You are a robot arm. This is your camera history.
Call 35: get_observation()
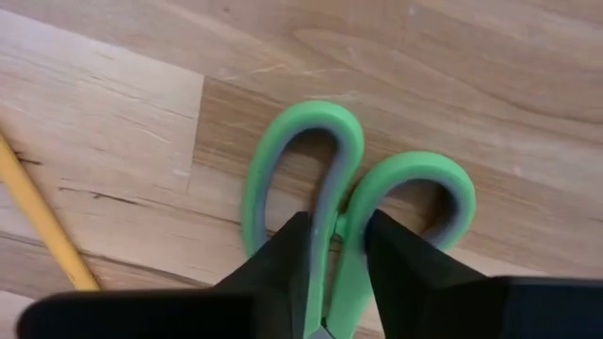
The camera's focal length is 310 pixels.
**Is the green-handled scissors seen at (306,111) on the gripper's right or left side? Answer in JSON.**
{"answer": "left"}

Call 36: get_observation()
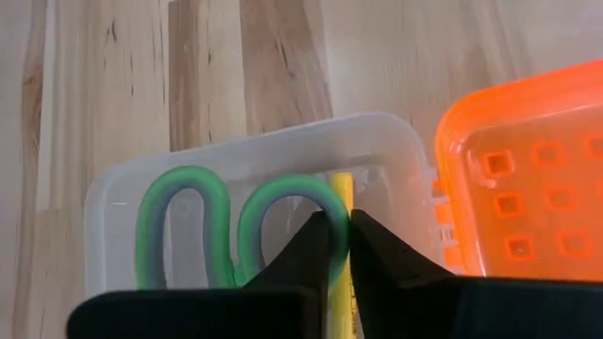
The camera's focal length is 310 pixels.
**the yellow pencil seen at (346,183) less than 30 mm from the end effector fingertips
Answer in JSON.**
{"answer": true}

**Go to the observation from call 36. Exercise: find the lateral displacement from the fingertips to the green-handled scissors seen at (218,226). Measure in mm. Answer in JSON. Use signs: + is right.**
{"right_mm": -43}

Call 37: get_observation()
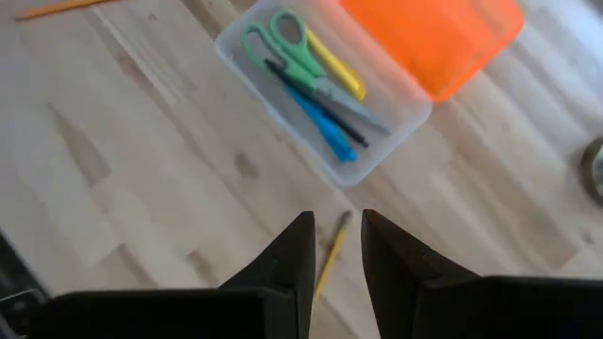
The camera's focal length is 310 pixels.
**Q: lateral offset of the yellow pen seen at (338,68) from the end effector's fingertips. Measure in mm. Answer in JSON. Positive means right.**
{"right_mm": 24}

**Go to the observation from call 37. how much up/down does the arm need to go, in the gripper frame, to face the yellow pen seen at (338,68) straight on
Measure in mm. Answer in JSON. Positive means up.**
{"up_mm": 42}

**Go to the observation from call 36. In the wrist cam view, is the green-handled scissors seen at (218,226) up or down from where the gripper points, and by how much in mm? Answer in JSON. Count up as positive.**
{"up_mm": -3}

